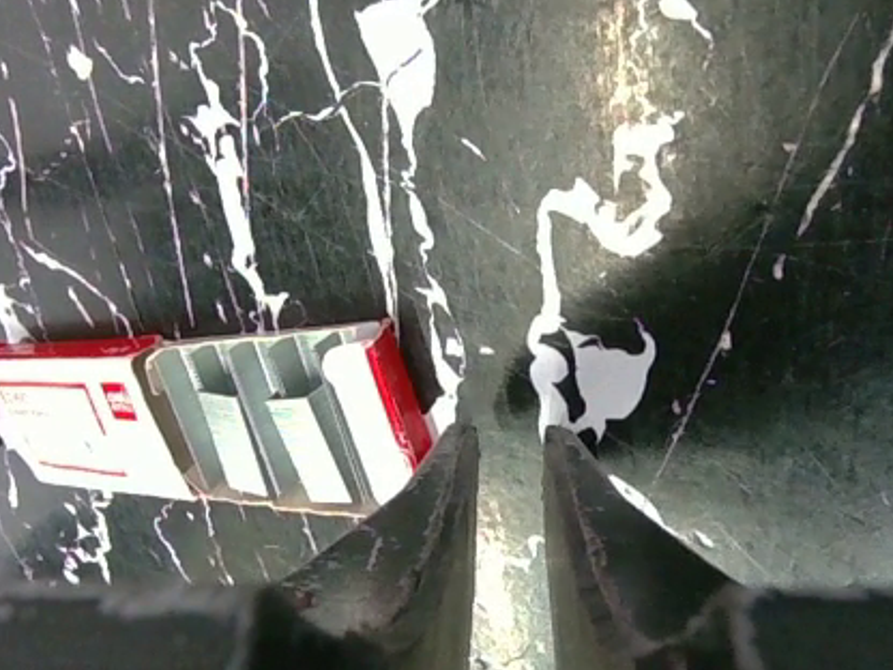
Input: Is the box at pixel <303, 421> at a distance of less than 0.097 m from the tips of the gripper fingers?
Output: yes
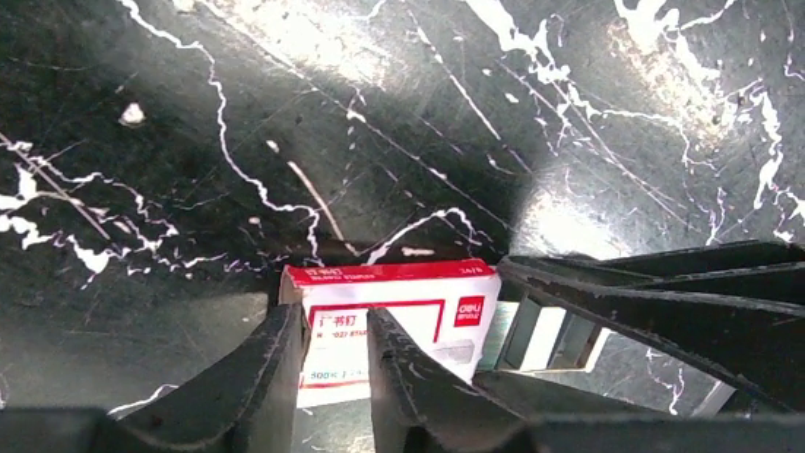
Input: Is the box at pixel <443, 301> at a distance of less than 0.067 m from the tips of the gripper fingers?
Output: yes
